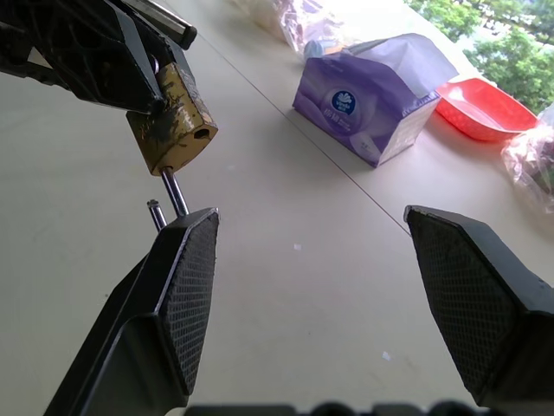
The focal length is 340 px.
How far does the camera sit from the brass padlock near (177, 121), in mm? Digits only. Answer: 118
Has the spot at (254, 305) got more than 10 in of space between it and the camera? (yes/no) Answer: no
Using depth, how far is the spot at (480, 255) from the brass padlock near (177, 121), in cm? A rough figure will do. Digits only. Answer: 10
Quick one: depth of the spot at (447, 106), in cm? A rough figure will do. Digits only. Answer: 40
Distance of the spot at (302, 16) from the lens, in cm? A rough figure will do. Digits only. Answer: 46
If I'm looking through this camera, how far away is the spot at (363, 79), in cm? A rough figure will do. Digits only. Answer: 31
